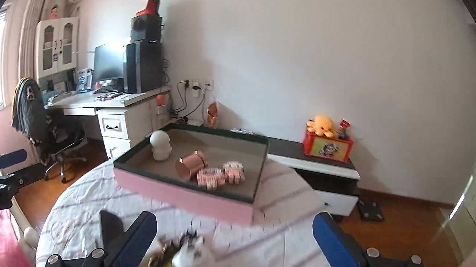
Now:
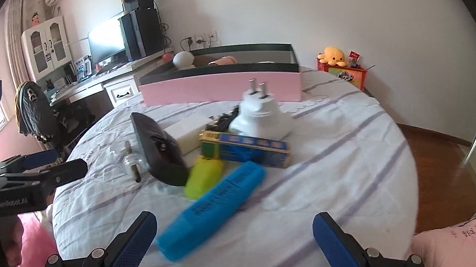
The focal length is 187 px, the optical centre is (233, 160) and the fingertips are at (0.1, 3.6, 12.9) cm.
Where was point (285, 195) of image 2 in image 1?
out of view
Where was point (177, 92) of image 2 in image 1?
[144, 188]
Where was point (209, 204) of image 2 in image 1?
out of view
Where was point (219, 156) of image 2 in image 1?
out of view
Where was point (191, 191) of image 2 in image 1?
out of view
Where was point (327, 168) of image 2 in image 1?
out of view
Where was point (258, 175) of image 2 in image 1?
out of view
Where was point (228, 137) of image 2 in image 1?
out of view
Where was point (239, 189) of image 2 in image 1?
out of view
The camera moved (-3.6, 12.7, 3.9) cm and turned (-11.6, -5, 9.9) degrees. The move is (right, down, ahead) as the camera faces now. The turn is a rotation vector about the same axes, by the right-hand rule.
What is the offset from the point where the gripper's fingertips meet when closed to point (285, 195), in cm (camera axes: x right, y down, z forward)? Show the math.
In image 1: out of view, so can't triangulate
Estimated depth: about 13.8 cm
Right of the camera: about 4.0 cm
Down from the camera: about 2.7 cm
From the fingertips = (right, down, depth) - fingertips = (4.0, 2.7, 13.8) - (0.1, 3.6, 12.9) = (3.9, -0.9, 0.9) cm
Between the fingers? maybe
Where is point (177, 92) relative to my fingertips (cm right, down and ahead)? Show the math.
In image 1: (144, 188)
Lens distortion: too large to triangulate
Estimated depth: about 29.4 cm
Right of the camera: about -9.4 cm
Down from the camera: about -11.6 cm
From the fingertips = (right, down, depth) - fingertips = (-9.4, -11.6, 29.4) - (0.1, 3.6, 12.9) = (-9.5, -15.2, 16.5) cm
Between the fingers? no
